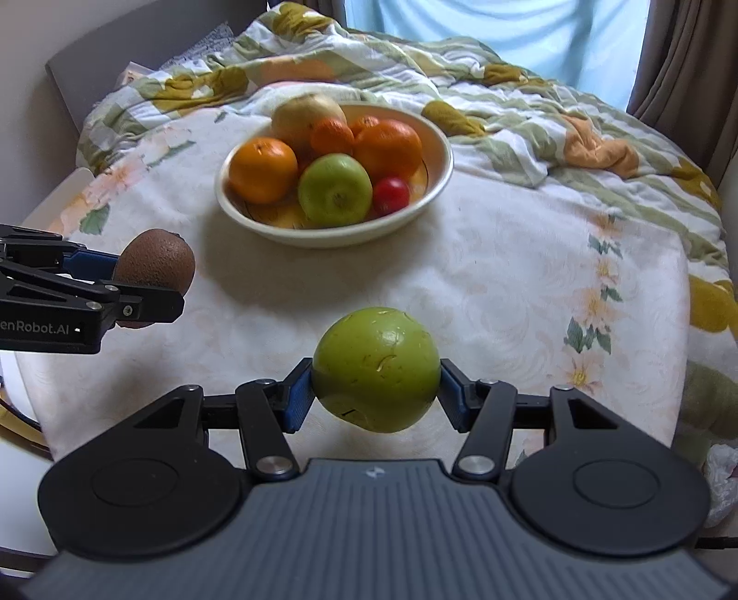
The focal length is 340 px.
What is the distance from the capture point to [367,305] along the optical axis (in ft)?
0.710

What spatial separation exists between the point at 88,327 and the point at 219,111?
43.6 centimetres

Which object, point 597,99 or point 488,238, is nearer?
point 488,238

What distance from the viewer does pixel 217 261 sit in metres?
0.244

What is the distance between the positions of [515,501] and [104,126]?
120.8 centimetres

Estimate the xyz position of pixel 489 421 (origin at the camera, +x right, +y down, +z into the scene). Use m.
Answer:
(0.028, 0.033, 0.074)

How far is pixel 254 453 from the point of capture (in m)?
0.061

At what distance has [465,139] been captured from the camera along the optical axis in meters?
0.546

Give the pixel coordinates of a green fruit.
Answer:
(376, 369)

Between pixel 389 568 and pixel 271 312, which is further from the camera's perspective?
pixel 271 312

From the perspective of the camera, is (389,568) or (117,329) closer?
(389,568)

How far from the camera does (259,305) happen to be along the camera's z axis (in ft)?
0.719

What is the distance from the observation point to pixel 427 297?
218mm

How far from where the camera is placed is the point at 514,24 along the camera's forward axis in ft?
3.182

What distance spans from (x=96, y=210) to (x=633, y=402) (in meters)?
0.537

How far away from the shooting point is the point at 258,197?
0.812ft

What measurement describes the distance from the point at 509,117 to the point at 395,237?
64.4 centimetres

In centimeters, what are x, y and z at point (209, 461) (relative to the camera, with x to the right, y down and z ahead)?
(-3.1, 3.4, 5.3)
